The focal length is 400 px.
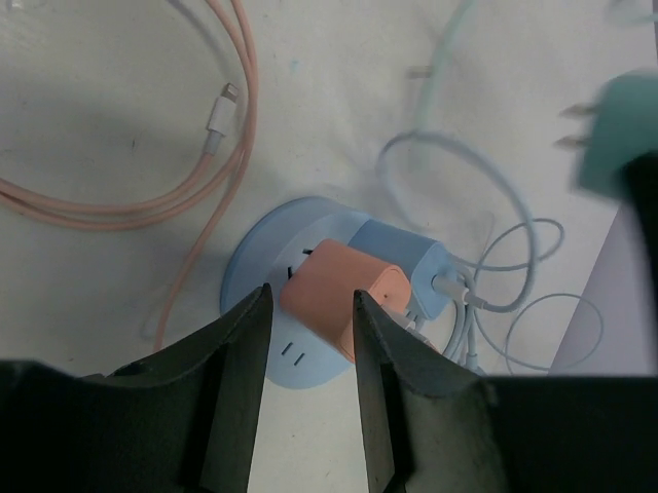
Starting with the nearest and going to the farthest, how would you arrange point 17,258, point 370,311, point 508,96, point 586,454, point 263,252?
point 586,454 < point 370,311 < point 17,258 < point 263,252 < point 508,96

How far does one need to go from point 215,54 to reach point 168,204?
0.210 feet

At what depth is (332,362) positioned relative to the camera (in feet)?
0.73

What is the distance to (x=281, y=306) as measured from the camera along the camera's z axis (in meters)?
0.18

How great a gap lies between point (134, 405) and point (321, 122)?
18.2 cm

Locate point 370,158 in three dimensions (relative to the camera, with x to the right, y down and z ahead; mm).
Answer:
(26, -54, 240)

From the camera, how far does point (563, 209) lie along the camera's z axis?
500 mm

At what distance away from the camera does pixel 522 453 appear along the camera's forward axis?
0.098 ft

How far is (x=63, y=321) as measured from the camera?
0.15 m

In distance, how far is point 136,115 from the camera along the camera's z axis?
0.489 feet

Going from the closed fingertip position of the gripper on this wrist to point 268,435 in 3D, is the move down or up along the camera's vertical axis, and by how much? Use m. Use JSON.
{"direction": "down", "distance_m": 0.101}

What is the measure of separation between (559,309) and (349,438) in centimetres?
47.3

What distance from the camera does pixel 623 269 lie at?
0.73 meters

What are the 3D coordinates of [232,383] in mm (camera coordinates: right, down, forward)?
(-21, 31, 91)

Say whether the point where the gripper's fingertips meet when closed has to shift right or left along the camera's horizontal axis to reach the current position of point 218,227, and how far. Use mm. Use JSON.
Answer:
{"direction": "left", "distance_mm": 44}

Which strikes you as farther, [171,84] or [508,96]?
[508,96]

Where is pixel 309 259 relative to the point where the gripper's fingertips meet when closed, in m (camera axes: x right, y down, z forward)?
(-0.002, -0.013, 0.032)

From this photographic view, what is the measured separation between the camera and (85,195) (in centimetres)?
14.6

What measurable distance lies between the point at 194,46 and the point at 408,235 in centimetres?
12.1

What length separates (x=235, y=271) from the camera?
0.625ft

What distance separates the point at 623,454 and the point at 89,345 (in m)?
0.18

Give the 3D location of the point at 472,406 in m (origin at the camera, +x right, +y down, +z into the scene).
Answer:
(0.013, 0.014, 0.037)

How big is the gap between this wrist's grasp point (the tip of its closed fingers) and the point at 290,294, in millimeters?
31

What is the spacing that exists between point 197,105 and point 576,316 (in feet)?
2.70

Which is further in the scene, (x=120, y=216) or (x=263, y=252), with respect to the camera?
(x=263, y=252)

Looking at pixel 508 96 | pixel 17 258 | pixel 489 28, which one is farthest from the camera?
pixel 508 96

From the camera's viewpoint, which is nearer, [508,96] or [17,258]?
[17,258]
